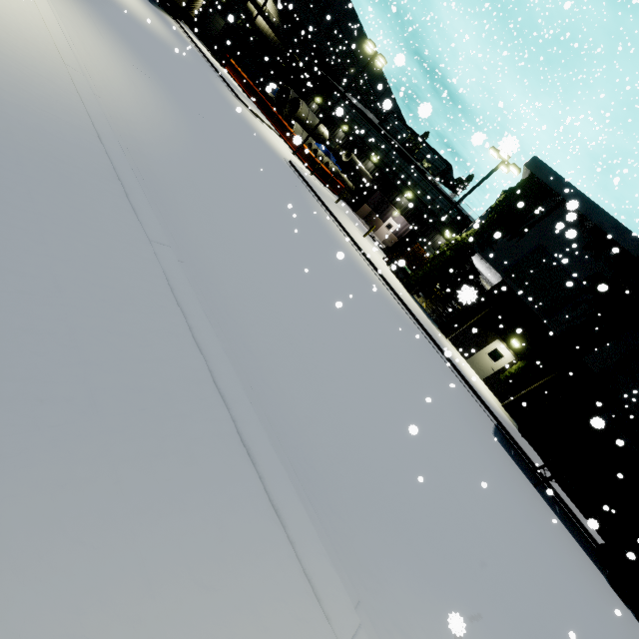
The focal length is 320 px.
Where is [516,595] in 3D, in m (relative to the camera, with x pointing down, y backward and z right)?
(5.24, -6.06, 3.74)

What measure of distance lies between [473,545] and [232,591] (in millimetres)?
5661

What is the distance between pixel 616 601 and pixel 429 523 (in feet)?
37.3

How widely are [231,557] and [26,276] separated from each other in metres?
2.97

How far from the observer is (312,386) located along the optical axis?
561 centimetres

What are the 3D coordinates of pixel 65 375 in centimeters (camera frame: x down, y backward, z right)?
(45, -253, -201)

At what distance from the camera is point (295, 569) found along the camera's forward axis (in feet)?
9.40

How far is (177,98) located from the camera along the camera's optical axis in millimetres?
12109

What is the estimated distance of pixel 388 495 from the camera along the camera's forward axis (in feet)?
16.9

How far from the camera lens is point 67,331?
2.77 m

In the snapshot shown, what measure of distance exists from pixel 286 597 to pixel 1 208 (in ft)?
14.5

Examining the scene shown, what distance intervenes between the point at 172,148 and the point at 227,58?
119 ft

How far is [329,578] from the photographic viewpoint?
9.93 ft

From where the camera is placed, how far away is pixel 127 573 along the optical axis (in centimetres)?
202

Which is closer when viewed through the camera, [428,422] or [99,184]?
[99,184]

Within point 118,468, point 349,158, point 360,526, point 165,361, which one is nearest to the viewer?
point 118,468

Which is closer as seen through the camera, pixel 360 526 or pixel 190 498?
pixel 190 498

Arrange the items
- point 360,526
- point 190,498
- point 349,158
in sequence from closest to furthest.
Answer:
point 190,498
point 360,526
point 349,158

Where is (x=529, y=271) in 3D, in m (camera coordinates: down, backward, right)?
(-2.97, -19.61, 12.90)

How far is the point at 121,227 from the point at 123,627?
4.11 m

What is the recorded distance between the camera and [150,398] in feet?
9.56

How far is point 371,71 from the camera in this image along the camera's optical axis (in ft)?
152

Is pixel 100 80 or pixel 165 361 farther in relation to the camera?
pixel 100 80
